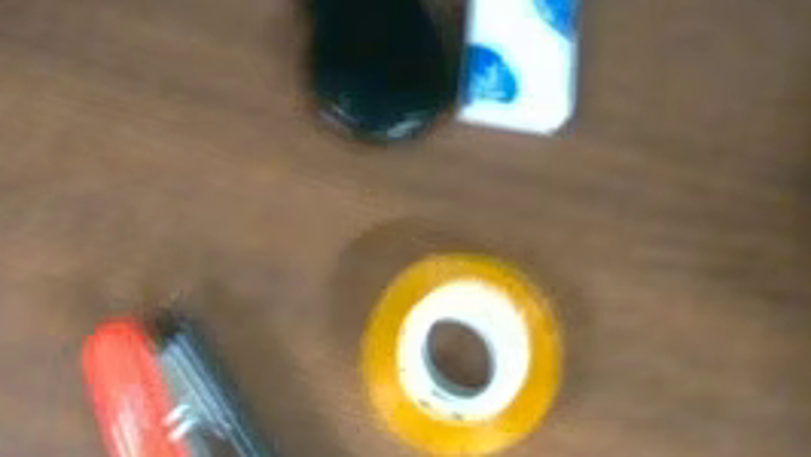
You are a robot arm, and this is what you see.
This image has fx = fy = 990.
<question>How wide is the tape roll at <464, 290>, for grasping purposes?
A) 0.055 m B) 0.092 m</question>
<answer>A</answer>
